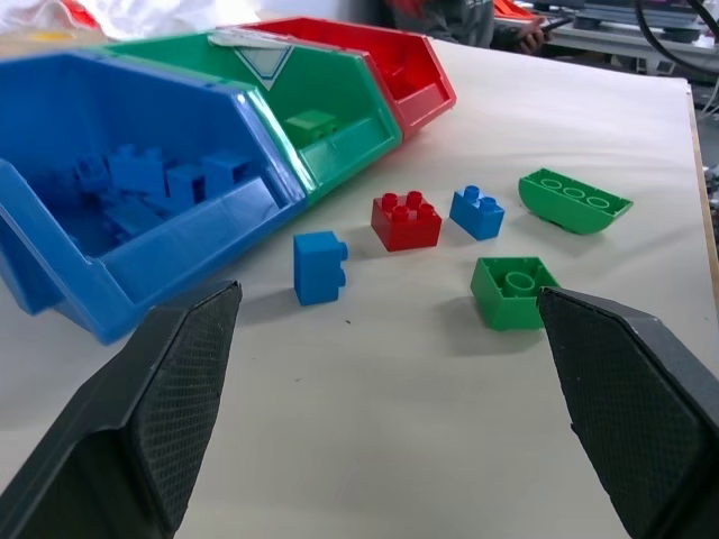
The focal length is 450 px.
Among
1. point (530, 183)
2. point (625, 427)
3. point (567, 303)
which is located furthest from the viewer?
point (530, 183)

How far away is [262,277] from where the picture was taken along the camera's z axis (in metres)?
0.23

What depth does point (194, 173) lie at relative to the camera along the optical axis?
24.0 cm

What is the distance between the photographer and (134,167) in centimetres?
24.8

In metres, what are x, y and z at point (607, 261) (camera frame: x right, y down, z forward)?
(0.149, -0.006, 0.263)

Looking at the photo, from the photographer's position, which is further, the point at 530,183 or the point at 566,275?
the point at 530,183

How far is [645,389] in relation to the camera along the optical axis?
6.6cm

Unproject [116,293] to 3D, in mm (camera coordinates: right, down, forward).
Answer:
(-89, 8, 161)

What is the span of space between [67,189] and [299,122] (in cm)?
14.7

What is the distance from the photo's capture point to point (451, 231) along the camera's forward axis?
0.28 m

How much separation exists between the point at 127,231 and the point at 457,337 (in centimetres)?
17.6

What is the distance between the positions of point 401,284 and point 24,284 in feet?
0.55

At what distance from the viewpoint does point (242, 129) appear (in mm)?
223

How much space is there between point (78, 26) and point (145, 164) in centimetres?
56.0

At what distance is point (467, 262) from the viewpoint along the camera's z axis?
25.4 centimetres

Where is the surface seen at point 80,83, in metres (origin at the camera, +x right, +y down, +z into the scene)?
(-0.167, -0.112, 0.261)

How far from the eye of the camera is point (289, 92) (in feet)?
1.13

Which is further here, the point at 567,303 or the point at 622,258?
the point at 622,258

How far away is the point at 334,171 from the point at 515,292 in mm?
126

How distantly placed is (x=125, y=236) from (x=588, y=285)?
25.2 cm

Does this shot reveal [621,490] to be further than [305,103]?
No

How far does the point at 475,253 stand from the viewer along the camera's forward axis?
262mm

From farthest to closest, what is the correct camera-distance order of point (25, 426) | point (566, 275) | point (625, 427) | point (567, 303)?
point (566, 275) > point (25, 426) > point (567, 303) > point (625, 427)
